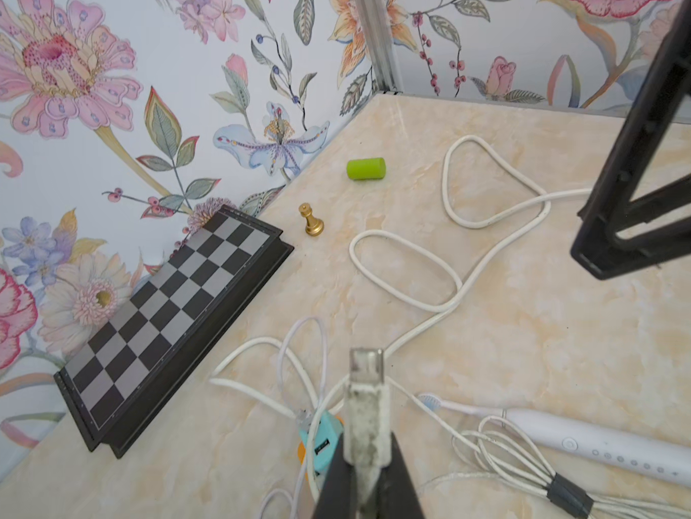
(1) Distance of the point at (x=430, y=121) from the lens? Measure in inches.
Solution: about 23 inches
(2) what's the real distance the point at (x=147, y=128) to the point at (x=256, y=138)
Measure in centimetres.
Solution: about 16 centimetres
